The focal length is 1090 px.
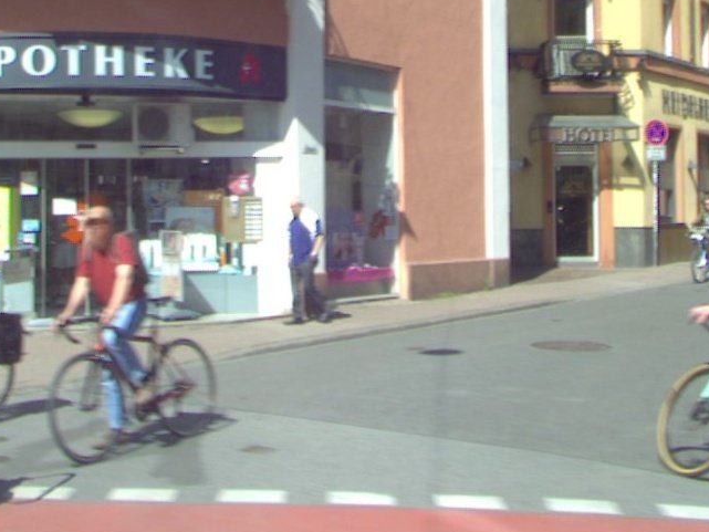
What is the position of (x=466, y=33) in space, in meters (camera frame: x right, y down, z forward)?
(1.96, -3.97, 19.31)

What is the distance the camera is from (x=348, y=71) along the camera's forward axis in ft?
54.6

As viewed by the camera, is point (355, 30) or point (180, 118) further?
point (355, 30)

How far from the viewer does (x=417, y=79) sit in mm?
18020

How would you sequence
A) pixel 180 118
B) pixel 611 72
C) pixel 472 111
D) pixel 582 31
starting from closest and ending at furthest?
pixel 180 118 → pixel 472 111 → pixel 611 72 → pixel 582 31

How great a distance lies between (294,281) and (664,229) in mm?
14387

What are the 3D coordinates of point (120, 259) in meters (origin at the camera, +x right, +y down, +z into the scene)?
(-1.57, -0.04, 7.17)

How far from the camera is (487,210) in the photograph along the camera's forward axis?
1996cm

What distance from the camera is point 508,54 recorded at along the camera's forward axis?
2035 centimetres

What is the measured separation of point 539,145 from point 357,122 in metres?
7.71

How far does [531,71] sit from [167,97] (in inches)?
482

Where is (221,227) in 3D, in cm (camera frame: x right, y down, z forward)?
(-197, -54, 1588)

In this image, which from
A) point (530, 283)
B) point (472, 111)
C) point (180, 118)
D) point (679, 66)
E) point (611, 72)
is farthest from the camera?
point (679, 66)

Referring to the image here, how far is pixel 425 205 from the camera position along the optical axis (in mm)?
18219

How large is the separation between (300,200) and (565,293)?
22.8ft

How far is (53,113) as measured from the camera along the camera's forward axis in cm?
1713

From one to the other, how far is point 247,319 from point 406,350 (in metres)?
2.93

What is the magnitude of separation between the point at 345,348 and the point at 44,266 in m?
4.63

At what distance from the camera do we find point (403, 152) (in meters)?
17.8

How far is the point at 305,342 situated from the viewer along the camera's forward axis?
13.2 m

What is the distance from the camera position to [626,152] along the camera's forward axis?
2555cm

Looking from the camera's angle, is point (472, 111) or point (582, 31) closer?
point (472, 111)

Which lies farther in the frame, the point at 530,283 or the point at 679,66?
the point at 679,66
